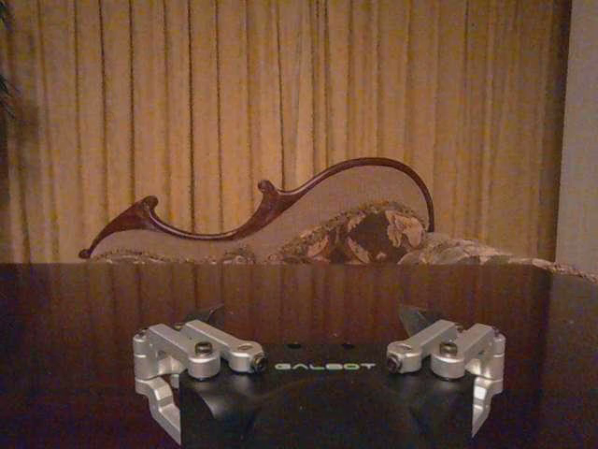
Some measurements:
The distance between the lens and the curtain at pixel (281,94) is 87.5in.
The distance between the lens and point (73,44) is 86.0in.
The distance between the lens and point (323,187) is 68.6in.
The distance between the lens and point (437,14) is 86.9in.
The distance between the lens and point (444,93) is 88.6in.
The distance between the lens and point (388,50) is 87.5in.
